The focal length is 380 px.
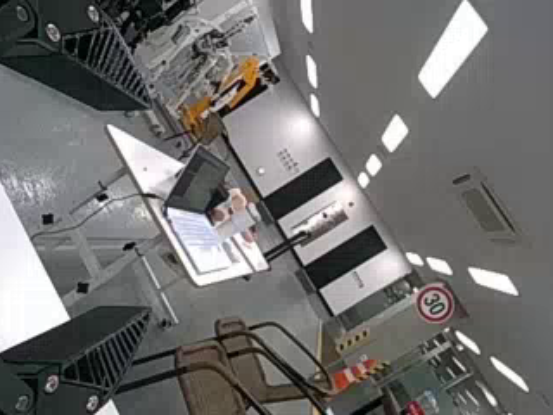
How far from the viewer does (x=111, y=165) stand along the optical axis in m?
2.904

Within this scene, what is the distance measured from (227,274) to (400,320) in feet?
23.458

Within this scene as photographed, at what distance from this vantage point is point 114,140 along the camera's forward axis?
117.9cm

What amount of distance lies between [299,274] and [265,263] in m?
7.102

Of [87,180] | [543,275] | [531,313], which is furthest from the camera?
[531,313]

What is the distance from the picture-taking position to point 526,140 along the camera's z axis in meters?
2.788

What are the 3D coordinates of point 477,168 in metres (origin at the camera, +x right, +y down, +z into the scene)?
(2.027, -0.392, 3.709)

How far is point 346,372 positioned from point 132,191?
3.232 m

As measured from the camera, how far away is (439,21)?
2.901 meters

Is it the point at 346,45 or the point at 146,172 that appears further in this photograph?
the point at 346,45

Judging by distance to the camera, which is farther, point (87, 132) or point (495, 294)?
point (495, 294)

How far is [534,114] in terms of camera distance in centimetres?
254.6

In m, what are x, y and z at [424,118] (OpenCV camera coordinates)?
(1.664, -1.004, 4.169)

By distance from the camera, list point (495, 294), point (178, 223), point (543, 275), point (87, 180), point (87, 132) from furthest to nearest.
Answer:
point (495, 294), point (543, 275), point (87, 132), point (87, 180), point (178, 223)

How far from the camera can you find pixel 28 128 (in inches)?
86.18

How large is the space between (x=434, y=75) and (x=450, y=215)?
8.265ft

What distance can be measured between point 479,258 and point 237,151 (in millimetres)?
5234

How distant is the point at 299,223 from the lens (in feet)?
28.694

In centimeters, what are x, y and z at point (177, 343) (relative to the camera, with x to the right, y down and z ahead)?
(-59.6, 81.6, 226.7)

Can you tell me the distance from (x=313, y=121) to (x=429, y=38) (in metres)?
5.166

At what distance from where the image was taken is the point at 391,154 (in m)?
5.879

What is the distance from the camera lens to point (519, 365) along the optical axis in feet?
20.238

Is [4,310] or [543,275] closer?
[4,310]
